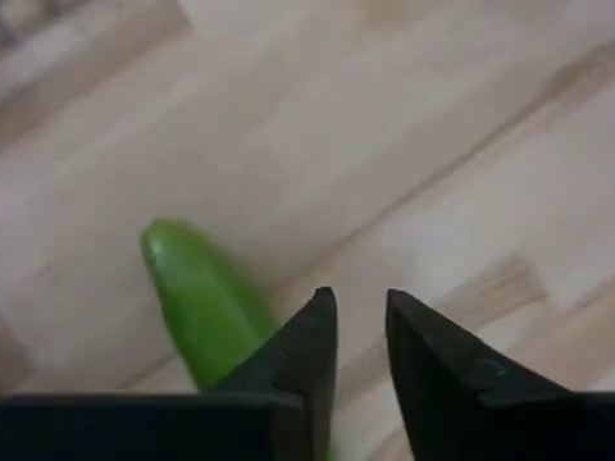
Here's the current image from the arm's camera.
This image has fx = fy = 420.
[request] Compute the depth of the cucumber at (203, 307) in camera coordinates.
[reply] 18.6 centimetres
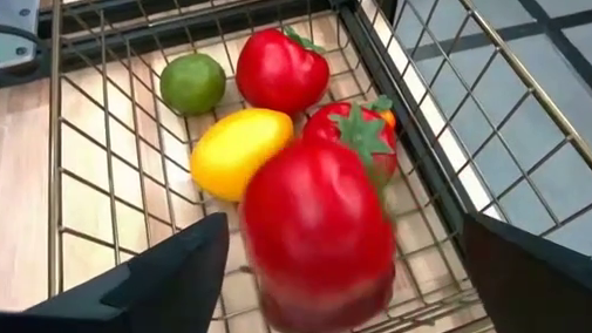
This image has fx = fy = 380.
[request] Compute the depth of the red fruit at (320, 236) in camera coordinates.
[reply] 17.5 centimetres
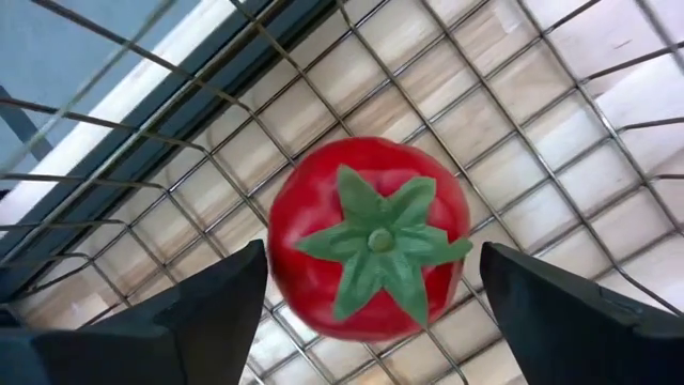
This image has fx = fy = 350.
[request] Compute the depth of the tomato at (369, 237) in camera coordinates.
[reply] 9.6 centimetres
